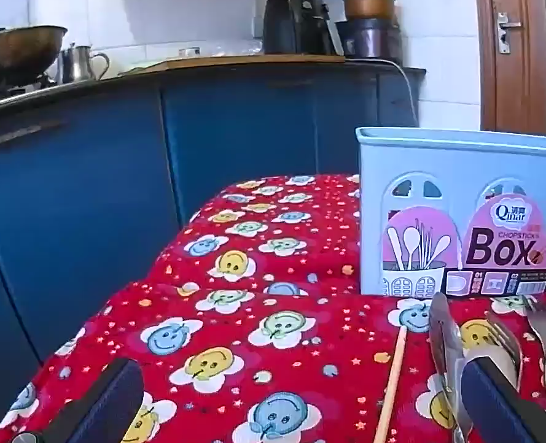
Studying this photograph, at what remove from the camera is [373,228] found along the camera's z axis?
0.793 feet

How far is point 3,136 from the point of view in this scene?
0.480 meters

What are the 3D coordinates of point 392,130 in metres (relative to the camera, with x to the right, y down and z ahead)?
(0.088, -0.069, 0.268)

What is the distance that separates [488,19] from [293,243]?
4.838 feet

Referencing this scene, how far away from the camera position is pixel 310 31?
121.3 cm

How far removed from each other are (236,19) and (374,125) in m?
0.695

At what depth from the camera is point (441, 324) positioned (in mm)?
199

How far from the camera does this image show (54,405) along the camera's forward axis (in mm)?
169

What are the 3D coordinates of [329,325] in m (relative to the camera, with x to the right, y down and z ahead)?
(0.034, 0.063, 0.224)

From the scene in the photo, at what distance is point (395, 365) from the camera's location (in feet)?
0.596

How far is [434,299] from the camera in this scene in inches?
8.73

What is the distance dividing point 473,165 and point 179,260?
0.826ft

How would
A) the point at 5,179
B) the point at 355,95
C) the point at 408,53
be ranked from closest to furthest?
the point at 5,179 < the point at 355,95 < the point at 408,53

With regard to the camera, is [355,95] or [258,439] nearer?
[258,439]

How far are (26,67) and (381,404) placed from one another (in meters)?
0.866

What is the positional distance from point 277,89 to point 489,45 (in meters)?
1.003

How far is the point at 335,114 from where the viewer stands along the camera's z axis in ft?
3.632

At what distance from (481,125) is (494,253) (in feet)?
4.711

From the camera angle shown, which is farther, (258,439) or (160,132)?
(160,132)

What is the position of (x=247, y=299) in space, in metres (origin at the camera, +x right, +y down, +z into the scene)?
(-0.018, 0.055, 0.266)

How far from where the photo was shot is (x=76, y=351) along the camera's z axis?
0.708 feet

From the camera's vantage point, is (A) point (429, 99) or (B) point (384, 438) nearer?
(B) point (384, 438)

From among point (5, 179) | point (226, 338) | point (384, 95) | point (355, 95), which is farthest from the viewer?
point (384, 95)
